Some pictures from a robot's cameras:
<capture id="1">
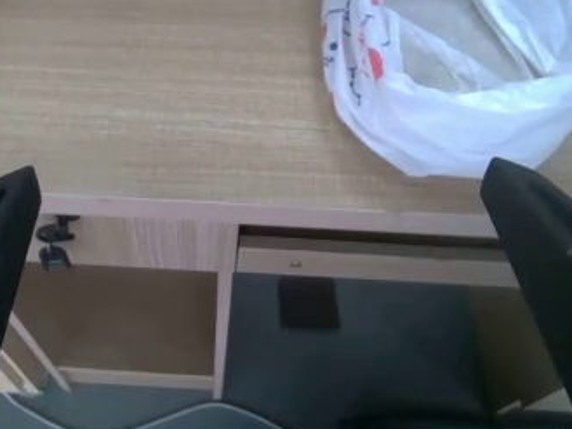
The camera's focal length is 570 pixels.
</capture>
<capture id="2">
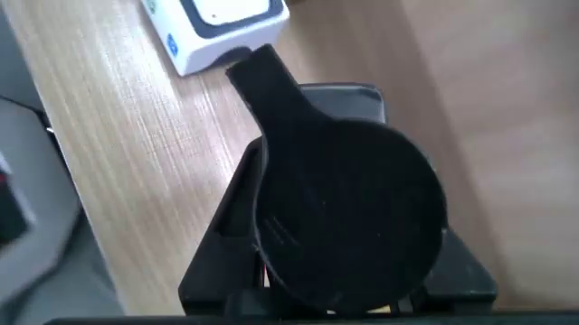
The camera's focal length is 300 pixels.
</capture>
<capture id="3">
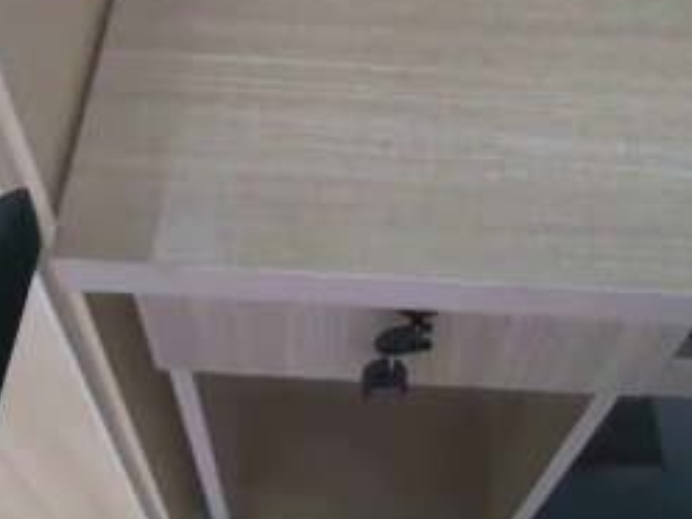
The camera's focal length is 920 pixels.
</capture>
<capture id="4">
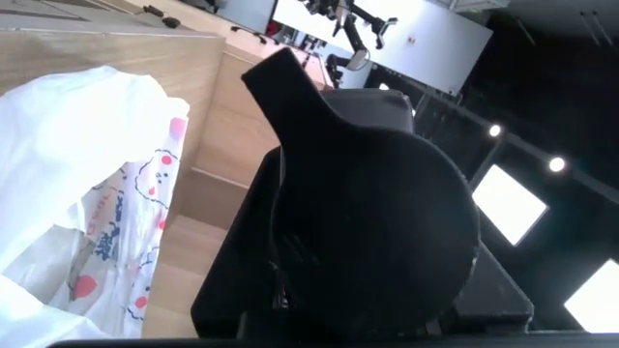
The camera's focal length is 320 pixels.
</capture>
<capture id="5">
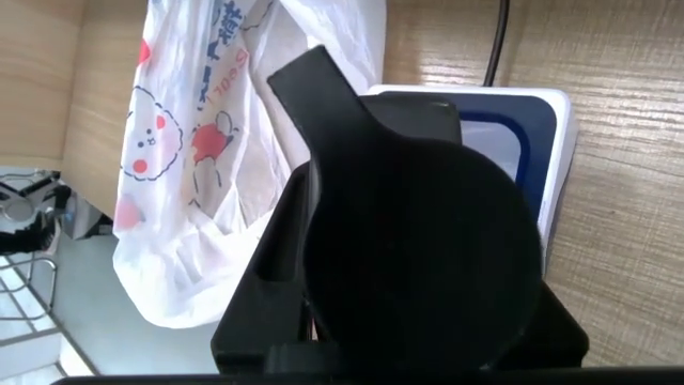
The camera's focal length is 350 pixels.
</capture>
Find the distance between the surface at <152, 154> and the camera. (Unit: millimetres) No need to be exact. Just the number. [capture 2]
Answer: 270
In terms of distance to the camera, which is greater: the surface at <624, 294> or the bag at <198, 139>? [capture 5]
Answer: bag at <198, 139>
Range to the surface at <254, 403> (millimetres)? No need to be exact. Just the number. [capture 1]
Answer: 1005
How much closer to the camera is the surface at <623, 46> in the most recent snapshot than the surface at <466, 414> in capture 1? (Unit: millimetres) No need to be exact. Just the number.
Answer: 883
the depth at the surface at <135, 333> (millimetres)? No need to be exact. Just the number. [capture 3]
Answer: 552
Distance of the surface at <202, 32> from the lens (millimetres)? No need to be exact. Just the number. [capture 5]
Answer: 298
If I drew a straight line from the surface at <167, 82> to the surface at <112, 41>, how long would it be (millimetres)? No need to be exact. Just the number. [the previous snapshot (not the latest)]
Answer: 162
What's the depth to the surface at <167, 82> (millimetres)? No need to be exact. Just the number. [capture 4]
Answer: 445
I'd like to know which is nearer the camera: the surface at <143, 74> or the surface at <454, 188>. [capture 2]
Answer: surface at <143, 74>
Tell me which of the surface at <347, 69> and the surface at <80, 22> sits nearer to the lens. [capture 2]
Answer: surface at <80, 22>
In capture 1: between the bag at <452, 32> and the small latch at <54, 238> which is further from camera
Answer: bag
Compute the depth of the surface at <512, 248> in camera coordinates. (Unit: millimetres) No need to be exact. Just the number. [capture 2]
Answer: 406
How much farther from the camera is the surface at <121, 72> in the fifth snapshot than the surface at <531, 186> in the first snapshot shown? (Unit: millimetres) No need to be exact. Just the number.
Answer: 337
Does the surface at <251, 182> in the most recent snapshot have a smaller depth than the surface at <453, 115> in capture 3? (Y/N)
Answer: Y.
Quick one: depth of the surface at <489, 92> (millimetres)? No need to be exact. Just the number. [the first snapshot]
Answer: 379
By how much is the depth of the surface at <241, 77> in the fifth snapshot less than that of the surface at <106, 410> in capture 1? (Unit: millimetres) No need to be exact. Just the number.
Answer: 641
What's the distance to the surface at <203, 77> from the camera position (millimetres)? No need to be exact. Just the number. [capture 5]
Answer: 311
